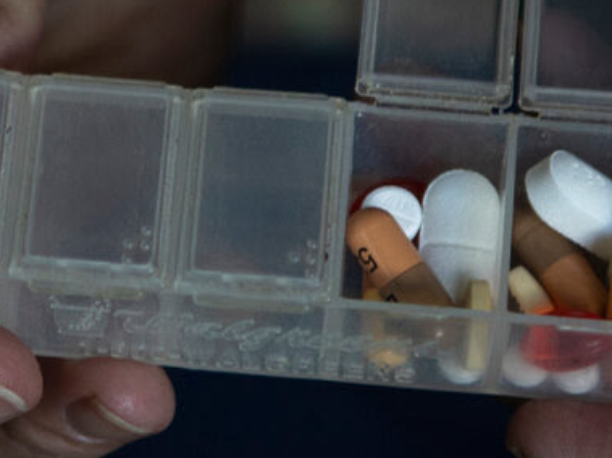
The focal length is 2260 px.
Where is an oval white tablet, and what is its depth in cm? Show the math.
Pixel: (462, 231)
Edges: (459, 170), (464, 303)
Size in pixels = √((464 − 459)² + (303 − 170)²) = 133 px
True size ≈ 1.8 cm
Depth = focal length × true size ÷ size in pixels = 2260 × 1.8 ÷ 133 = 30.6 cm
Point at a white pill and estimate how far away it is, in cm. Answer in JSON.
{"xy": [588, 207], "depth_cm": 30.6}
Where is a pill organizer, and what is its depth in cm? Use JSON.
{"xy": [283, 197], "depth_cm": 30.1}
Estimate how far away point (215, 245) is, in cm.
29.8
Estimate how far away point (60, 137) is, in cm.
30.3
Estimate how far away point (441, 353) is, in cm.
30.5
